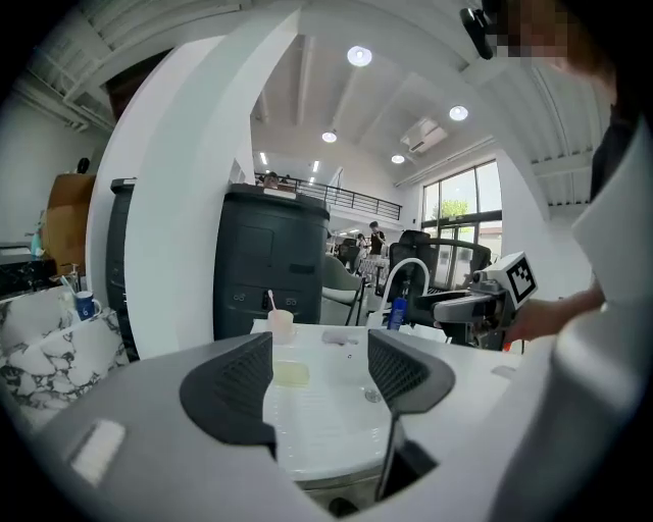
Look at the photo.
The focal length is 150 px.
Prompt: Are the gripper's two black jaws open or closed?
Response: Open

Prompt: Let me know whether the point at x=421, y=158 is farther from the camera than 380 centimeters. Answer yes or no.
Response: yes

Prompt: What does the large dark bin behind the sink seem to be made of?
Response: It seems to be made of plastic.

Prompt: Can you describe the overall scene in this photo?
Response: Gripper jaws reach toward a white sink basin with a curved white faucet, and a cup holding a toothbrush stands on its rim. A person on the right holds another device with a black-and-white square marker. Behind them is a bright, high-ceilinged room with office chairs, large windows and an upper level with a railing.

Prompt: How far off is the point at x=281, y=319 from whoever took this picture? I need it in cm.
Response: 46 centimeters

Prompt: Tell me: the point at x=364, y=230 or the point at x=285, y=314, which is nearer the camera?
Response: the point at x=285, y=314

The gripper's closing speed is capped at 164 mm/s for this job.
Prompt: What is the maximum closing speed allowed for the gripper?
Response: The maximum closing speed is 164 mm/s.

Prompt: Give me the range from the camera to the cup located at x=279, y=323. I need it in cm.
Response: 44 centimeters

